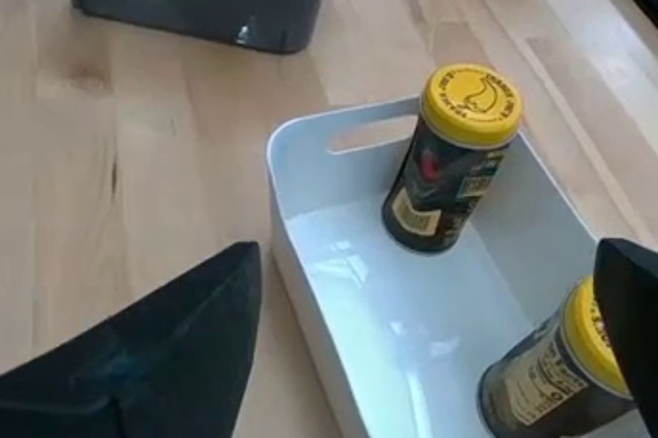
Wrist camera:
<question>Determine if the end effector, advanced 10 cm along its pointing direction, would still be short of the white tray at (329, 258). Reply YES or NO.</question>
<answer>YES</answer>
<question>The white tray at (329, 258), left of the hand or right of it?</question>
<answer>left</answer>
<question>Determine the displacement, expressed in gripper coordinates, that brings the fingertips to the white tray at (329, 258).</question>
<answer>left by 2.9 cm, down by 11.9 cm, forward by 21.9 cm</answer>
